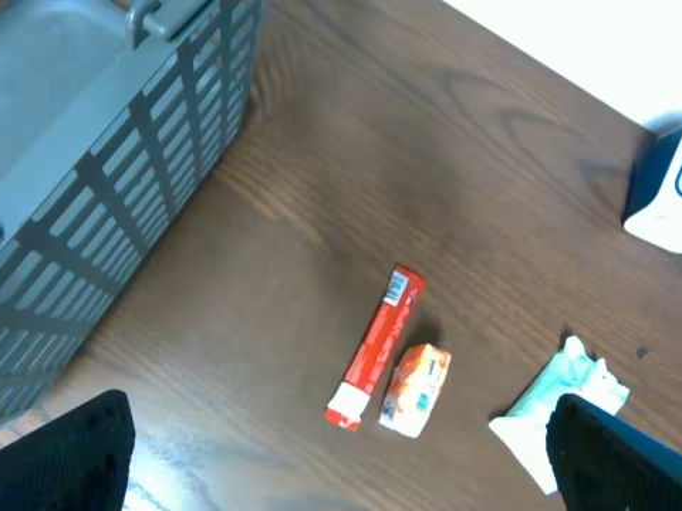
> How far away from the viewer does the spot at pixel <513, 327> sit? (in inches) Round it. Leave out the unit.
18
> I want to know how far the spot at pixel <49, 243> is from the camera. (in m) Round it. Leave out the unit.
0.21
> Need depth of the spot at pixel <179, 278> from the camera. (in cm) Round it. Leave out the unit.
42
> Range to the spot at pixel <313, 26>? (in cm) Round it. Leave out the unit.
51
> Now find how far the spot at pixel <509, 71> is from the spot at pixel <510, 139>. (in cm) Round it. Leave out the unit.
9
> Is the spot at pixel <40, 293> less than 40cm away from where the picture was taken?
Yes
